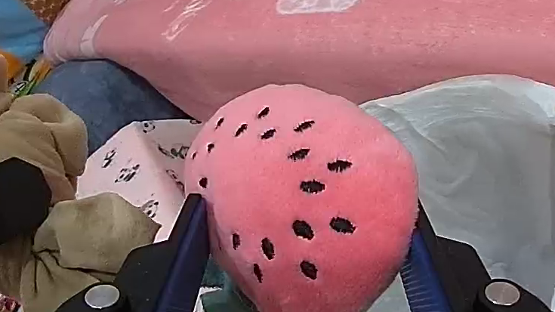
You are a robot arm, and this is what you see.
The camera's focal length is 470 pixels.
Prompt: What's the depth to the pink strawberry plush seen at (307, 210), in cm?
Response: roughly 9.9 centimeters

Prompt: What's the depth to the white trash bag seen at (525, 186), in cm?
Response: roughly 32.5 centimeters

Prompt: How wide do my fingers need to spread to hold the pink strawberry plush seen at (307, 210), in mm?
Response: roughly 53 millimeters

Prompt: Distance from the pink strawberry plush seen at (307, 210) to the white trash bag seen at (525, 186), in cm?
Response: roughly 28.7 centimeters

